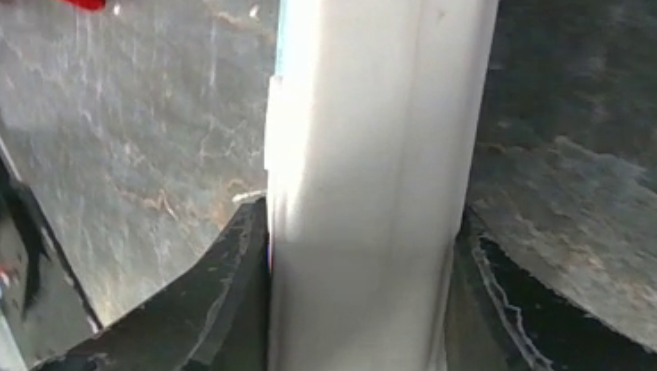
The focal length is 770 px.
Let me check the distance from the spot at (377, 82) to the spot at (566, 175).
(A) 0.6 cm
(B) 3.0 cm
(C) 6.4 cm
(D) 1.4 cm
C
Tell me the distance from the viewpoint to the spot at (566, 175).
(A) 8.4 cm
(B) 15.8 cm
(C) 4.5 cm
B
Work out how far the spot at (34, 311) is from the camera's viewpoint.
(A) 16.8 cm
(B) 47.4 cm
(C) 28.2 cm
B
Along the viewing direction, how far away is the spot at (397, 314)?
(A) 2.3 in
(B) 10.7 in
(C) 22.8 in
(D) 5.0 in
D
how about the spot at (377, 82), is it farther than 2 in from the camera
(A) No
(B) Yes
B
